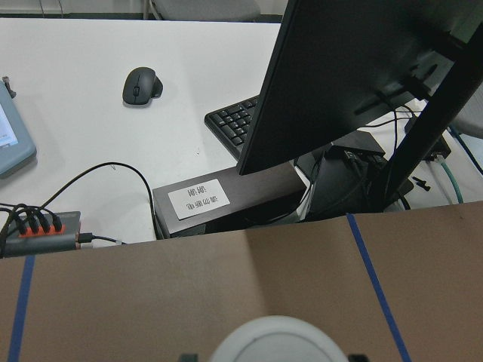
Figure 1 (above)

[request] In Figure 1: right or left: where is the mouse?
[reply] Left
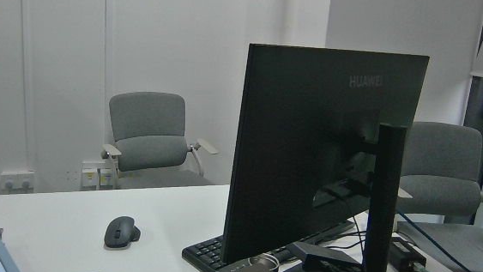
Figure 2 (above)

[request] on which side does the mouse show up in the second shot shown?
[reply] Left
